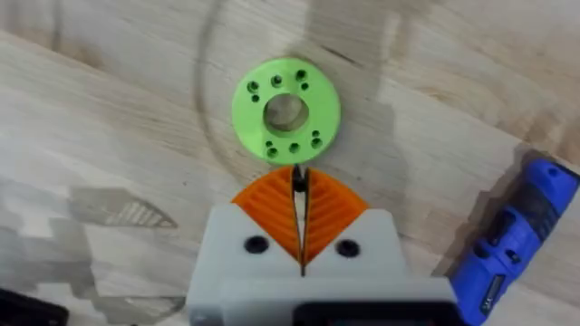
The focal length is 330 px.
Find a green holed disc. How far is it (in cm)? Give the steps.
Location: (285, 76)
Edges: (233, 114), (339, 108)
Size in the image = √((339 - 233)² + (114 - 108)²) = 106 px
True size ≈ 8.5 cm
Distance = focal length × true size / size in the image = 330 × 8.5 / 106 = 26.5 cm
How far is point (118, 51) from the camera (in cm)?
26.6
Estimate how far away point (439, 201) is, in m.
0.321
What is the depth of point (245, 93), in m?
0.259
